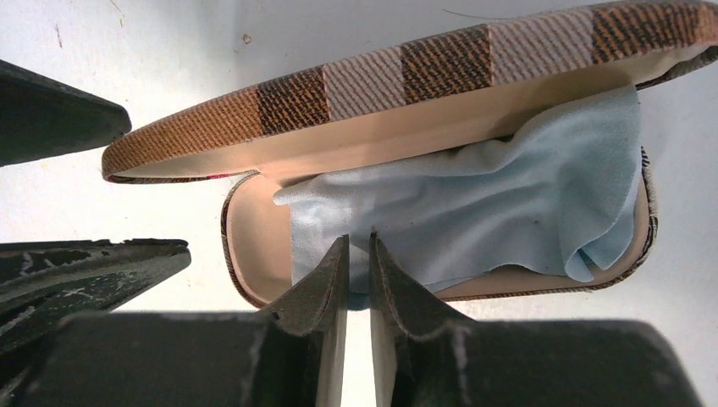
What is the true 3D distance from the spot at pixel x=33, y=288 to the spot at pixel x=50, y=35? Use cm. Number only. 17.0
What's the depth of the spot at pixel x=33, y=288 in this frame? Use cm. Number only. 7.4
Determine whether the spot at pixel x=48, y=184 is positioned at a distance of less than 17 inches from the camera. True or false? true
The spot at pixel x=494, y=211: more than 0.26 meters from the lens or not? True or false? false
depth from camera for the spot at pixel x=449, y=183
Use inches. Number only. 5.4
